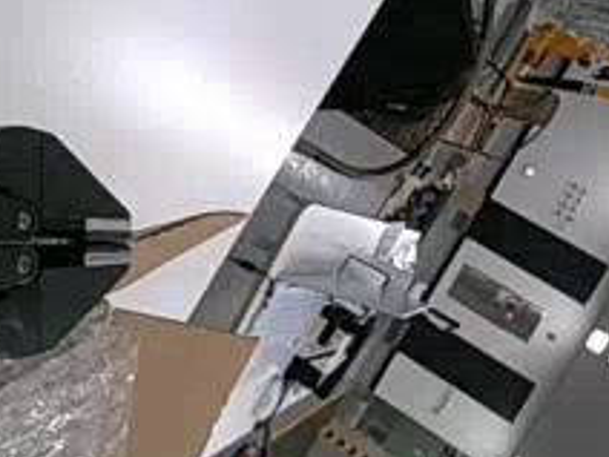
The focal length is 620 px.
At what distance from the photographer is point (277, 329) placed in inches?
48.52

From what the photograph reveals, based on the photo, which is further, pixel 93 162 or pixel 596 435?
pixel 596 435

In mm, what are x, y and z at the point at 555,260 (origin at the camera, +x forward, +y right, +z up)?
(9165, 3866, -486)

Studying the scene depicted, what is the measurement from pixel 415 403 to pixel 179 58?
9810 mm

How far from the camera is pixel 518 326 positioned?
923.5 centimetres

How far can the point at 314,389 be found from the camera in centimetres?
149.9

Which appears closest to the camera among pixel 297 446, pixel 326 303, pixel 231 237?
pixel 231 237

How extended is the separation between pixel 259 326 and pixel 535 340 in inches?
350.20

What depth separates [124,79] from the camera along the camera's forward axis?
37.3 centimetres

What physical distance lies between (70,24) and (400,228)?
1518mm

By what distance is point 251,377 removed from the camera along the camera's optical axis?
4.211 feet

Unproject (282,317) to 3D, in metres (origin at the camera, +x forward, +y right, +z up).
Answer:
(1.217, -0.038, -0.173)

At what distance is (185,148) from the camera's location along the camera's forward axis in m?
0.45

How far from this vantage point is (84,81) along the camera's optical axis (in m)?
0.35

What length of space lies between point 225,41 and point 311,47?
109mm

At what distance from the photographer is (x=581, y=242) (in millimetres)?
9030

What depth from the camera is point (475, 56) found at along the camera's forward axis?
4.010ft

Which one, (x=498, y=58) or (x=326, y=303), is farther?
(x=498, y=58)

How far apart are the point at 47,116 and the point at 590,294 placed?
972.8 centimetres

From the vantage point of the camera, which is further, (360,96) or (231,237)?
(360,96)

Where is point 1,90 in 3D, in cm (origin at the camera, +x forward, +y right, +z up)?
(31.1, -14.1, 6.5)

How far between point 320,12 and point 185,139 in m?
0.16

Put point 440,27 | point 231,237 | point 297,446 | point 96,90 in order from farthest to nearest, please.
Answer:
point 297,446 → point 440,27 → point 231,237 → point 96,90
